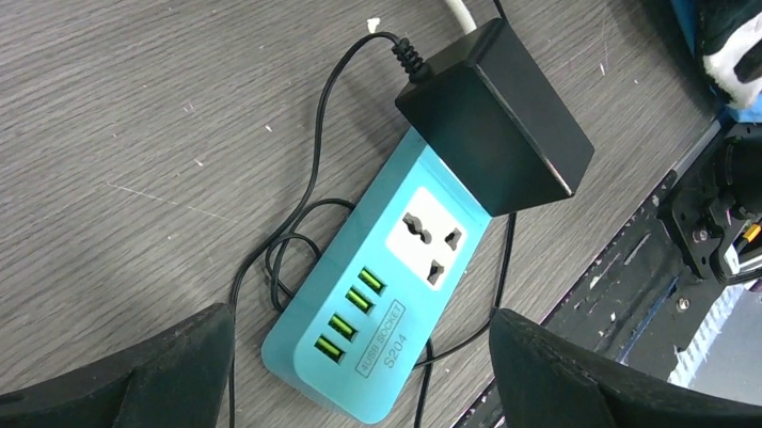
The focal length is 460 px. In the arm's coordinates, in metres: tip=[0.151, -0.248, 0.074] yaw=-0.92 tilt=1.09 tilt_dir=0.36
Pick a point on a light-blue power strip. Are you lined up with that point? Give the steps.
Light-blue power strip: at (347, 336)
Spot straight below the gripper: (330, 316)
Gap right in the picture ~ 0.008 m
Gap up in the picture ~ -0.007 m
Picture right, in the arm's axes = (cos(yaw), sin(yaw)) = (cos(-0.92), sin(-0.92)) = (0.606, -0.796)
Picture up, in the arm's axes = (-sin(yaw), cos(yaw)) = (0.796, 0.606)
Move = gap right * picture right + gap up * picture up = 0.008 * (0.606, -0.796) + (-0.007) * (0.796, 0.606) = (-0.001, -0.011) m
Target = tip + move = (0.151, -0.248) + (-0.001, -0.011) = (0.150, -0.259) m
Length of the move = sqrt((-0.001)**2 + (-0.011)**2) = 0.011 m
Lined up (within 0.02 m)? 0.011 < 0.02, so yes
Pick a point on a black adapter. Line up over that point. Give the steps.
Black adapter: at (486, 111)
Spot straight below the gripper: (330, 316)
Gap right in the picture ~ 0.046 m
Gap up in the picture ~ 0.075 m
Picture right, in the arm's axes = (cos(yaw), sin(yaw)) = (cos(-0.92), sin(-0.92)) = (0.606, -0.796)
Picture up, in the arm's axes = (-sin(yaw), cos(yaw)) = (0.796, 0.606)
Move = gap right * picture right + gap up * picture up = 0.046 * (0.606, -0.796) + 0.075 * (0.796, 0.606) = (0.088, 0.009) m
Target = tip + move = (0.151, -0.248) + (0.088, 0.009) = (0.239, -0.239) m
Length of the move = sqrt(0.088**2 + 0.009**2) = 0.088 m
Lined up to begin with (within 0.02 m)? 0.088 >= 0.02, so no
